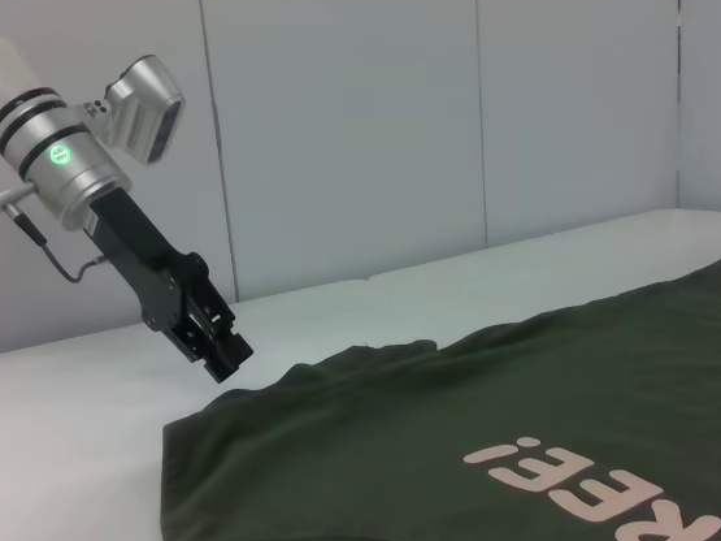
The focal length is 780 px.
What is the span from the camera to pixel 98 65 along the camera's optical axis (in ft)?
2.686

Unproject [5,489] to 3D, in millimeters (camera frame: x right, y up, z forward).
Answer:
(-213, -132, 474)

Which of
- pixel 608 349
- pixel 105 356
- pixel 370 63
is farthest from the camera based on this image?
pixel 370 63

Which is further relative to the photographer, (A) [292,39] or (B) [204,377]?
(A) [292,39]

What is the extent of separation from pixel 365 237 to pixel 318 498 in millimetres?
616

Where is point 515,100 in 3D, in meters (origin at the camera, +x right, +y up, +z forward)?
(0.214, 0.235, 1.100)

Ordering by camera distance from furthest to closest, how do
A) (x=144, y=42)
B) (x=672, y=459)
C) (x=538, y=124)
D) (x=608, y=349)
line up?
(x=538, y=124), (x=144, y=42), (x=608, y=349), (x=672, y=459)

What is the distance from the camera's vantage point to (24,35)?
780mm

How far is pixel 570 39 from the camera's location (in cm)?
113.1

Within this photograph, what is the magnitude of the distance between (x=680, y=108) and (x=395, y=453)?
99.6cm

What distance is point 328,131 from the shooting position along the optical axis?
3.157ft

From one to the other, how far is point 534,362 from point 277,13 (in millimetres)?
526

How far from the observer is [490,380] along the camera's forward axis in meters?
0.575

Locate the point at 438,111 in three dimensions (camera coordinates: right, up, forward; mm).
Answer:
(102, 209, 1038)

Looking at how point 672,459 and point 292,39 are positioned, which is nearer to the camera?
point 672,459

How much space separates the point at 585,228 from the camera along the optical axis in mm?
1176

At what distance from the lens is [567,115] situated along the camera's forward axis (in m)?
1.151

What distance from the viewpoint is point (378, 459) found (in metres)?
0.460

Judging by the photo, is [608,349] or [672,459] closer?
[672,459]

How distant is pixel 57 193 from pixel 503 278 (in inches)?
21.31

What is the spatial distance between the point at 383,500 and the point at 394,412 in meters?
0.115

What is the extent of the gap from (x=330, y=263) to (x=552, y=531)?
2.117 feet

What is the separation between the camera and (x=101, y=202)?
0.507m
